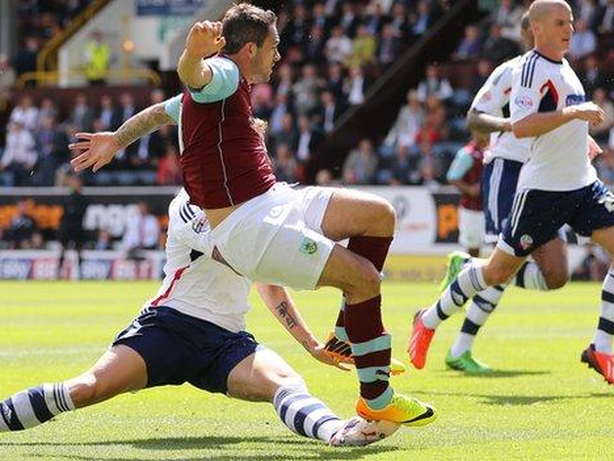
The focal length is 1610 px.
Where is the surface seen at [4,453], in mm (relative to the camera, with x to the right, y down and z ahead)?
(-1382, 1019, 7379)

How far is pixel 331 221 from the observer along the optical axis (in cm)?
736

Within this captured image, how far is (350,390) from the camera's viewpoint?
408 inches

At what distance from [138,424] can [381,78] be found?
23.6 meters

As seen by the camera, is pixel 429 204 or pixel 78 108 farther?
pixel 78 108

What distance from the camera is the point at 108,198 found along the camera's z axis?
101 ft

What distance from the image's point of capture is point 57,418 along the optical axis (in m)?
9.00

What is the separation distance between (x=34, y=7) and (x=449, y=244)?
19098 millimetres

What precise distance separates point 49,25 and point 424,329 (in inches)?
1255

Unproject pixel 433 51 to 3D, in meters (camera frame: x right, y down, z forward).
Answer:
(2.53, -3.57, 32.26)

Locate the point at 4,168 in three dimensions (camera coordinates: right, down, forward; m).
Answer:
(-6.59, -1.34, 35.21)

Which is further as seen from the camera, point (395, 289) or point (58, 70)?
point (58, 70)

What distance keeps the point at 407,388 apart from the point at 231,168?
12.0ft

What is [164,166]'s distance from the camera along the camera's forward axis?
32.1 metres

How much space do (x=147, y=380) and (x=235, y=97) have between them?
1.42 meters

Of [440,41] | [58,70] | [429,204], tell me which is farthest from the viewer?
[58,70]

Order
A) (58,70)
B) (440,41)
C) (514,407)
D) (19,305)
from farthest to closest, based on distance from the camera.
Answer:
(58,70) > (440,41) > (19,305) > (514,407)

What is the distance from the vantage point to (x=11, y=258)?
31439 millimetres

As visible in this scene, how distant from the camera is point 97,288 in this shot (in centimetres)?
2565

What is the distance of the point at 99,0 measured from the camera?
39.8m

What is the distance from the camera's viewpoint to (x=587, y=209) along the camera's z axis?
33.8ft

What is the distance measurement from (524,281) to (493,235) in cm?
57

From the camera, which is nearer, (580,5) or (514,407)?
(514,407)
